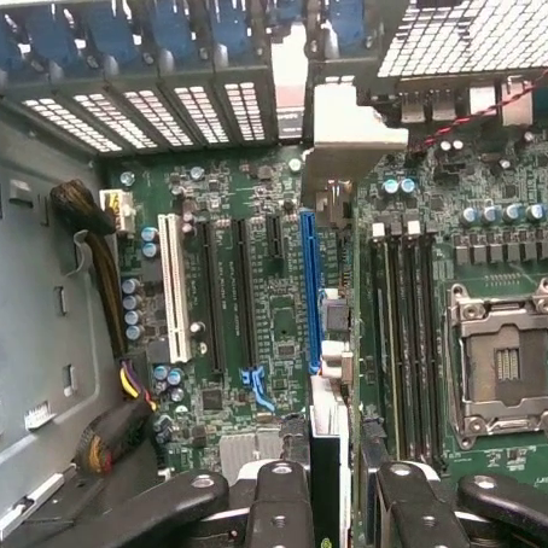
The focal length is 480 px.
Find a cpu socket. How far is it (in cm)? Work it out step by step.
Location: (507, 349)
Opposite edges: (503, 298), (512, 432)
Size in pixels = sqrt((512 - 503)^2 + (432 - 298)^2) = 134 px
True size ≈ 8.2 cm
Distance from the camera = focal length * true size / size in pixels = 480 * 8.2 / 134 = 29.4 cm
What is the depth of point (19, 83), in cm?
17.4
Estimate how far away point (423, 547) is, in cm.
7.8
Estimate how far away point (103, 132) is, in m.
0.235
